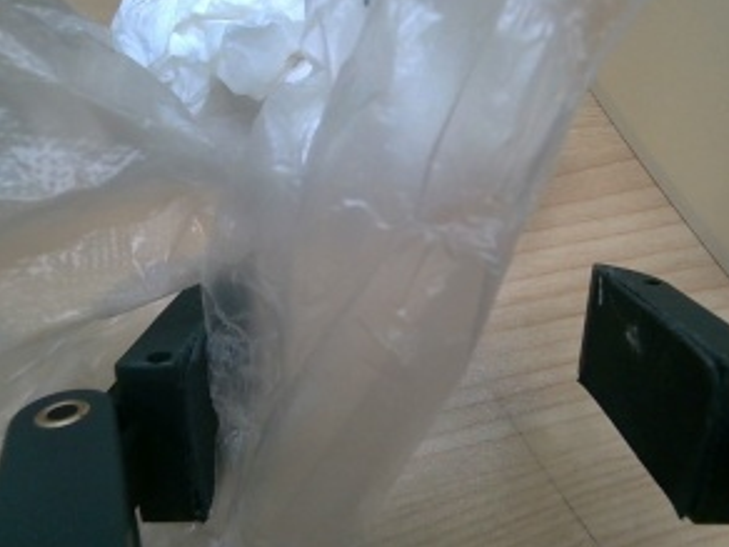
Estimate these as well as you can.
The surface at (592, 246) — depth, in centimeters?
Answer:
14.5 centimeters.
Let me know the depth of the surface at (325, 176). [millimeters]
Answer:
128 millimeters.
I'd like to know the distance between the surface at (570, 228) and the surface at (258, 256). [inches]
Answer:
3.4 inches.
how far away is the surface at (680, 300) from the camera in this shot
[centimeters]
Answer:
8.1 centimeters.
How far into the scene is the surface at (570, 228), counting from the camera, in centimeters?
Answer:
14.8 centimeters.
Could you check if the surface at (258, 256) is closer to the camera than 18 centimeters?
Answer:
Yes.
